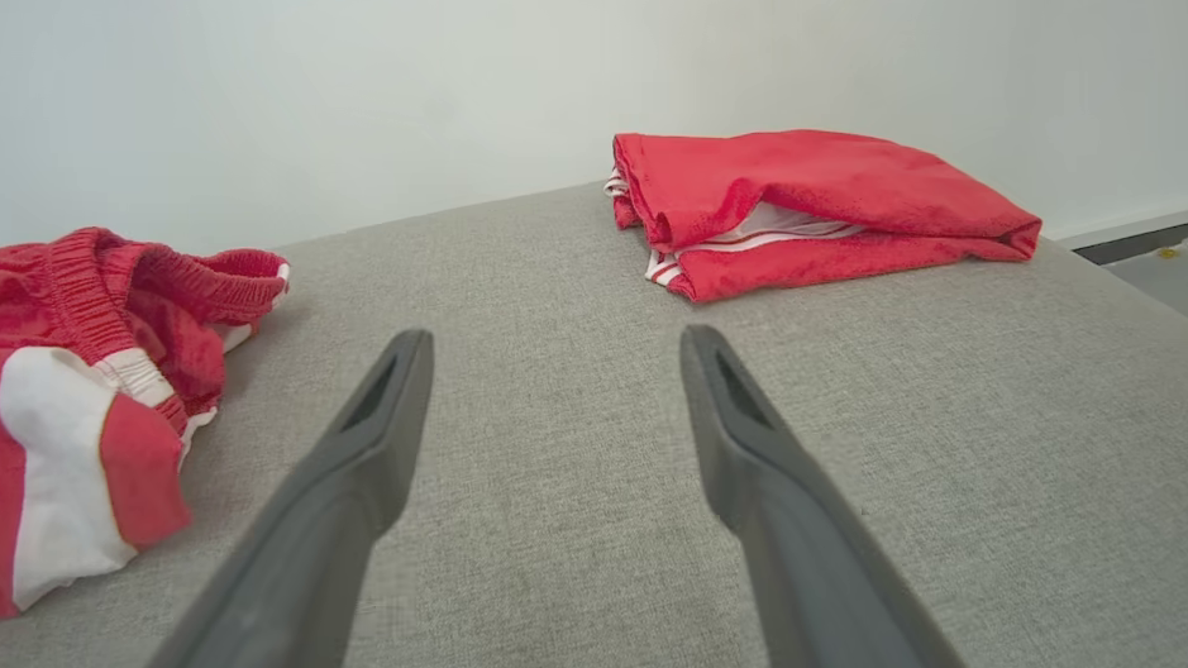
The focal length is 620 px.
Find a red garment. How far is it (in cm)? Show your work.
Pixel: (795, 208)
Edges: (616, 219), (1023, 210)
Size in pixels = √((1023 - 616)² + (219 - 210)²) = 407 px
Real size ≈ 21.8 cm
Distance from the camera = focal length × real size / size in pixels = 620 × 21.8 / 407 = 33.2 cm
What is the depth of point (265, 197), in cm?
61.7
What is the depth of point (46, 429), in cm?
18.8
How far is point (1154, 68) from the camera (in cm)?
69.9
